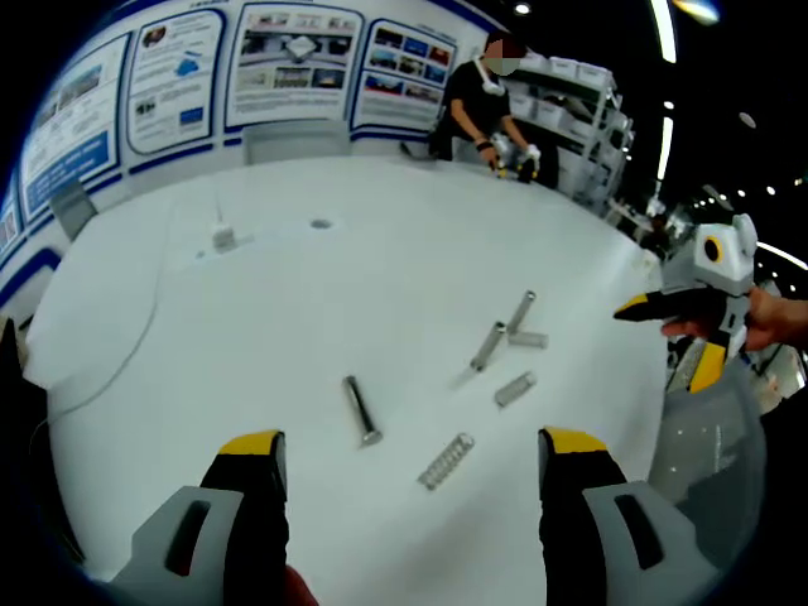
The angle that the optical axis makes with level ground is 40 degrees.
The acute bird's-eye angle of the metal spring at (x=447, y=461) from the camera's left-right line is 48 degrees.
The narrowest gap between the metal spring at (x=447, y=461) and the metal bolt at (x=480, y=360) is 0.07 m.
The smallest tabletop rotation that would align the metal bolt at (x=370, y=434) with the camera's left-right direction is 62 degrees.
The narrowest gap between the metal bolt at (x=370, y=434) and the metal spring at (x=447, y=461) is 0.04 m.
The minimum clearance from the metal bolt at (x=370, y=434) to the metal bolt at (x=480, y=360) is 0.11 m.
